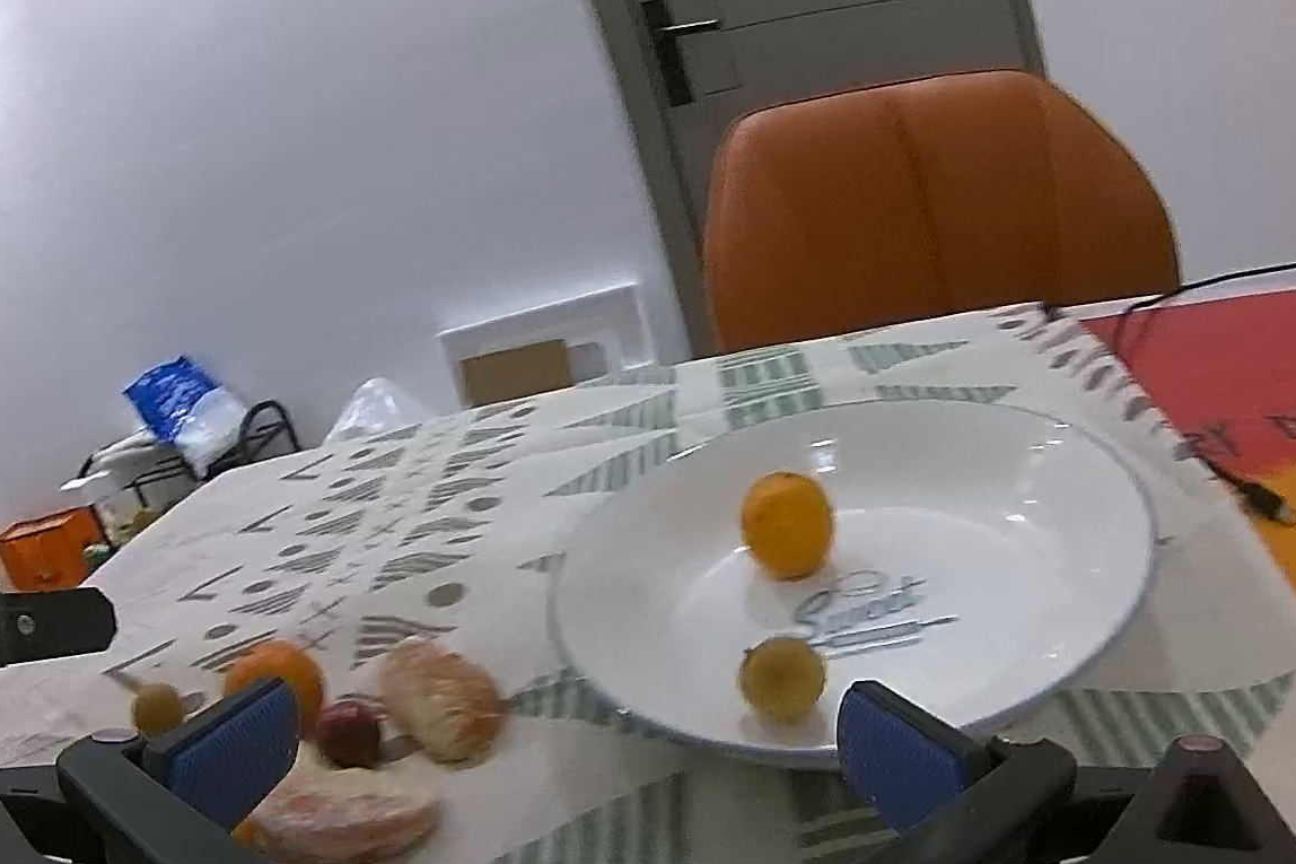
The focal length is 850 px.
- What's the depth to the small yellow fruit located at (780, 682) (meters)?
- 0.236 m.
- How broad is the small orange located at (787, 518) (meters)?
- 0.034 m.
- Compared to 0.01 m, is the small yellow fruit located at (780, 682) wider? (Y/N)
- Y.
